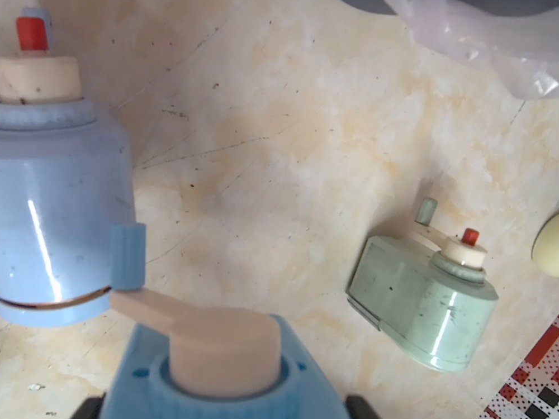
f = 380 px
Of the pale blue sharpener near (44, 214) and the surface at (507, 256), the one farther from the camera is the surface at (507, 256).
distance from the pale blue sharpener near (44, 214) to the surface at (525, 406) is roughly 74 centimeters
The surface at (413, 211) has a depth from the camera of 35 centimeters.
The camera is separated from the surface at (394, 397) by 45 centimeters.
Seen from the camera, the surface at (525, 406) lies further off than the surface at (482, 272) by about 36 centimeters.
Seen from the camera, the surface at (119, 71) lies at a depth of 18 centimeters.
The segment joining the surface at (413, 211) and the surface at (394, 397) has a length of 22 centimeters.
